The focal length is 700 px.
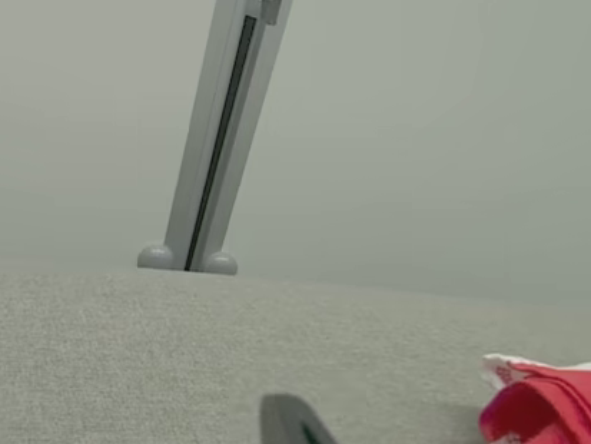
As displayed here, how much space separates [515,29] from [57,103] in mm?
445

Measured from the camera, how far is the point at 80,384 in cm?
26.1

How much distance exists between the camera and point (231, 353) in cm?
32.2

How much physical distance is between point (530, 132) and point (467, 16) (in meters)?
0.152

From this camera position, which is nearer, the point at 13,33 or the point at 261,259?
the point at 13,33

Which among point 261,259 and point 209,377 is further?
point 261,259

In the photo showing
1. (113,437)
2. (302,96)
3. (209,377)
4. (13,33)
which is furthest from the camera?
(302,96)

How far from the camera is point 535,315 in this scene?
519 millimetres

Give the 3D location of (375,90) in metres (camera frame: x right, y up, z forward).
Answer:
(0.072, 0.121, 0.749)

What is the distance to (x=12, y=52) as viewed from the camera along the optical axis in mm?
608

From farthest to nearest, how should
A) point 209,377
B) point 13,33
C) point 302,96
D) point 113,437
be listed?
point 302,96 → point 13,33 → point 209,377 → point 113,437

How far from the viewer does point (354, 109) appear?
2.455 feet

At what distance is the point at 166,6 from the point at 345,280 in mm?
351

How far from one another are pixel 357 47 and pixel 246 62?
4.09 inches

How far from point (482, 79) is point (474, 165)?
0.089 meters

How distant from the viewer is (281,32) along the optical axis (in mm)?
694

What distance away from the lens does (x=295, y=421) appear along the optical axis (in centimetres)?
9.6

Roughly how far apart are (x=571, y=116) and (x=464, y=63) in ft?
0.487

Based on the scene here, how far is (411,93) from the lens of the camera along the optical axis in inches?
30.07

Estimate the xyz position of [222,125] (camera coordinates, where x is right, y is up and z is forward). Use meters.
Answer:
(-0.072, 0.092, 0.718)

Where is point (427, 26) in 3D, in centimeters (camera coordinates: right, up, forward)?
(11.7, 17.6, 74.4)

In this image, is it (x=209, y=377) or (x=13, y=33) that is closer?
(x=209, y=377)

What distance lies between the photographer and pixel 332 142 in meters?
0.753
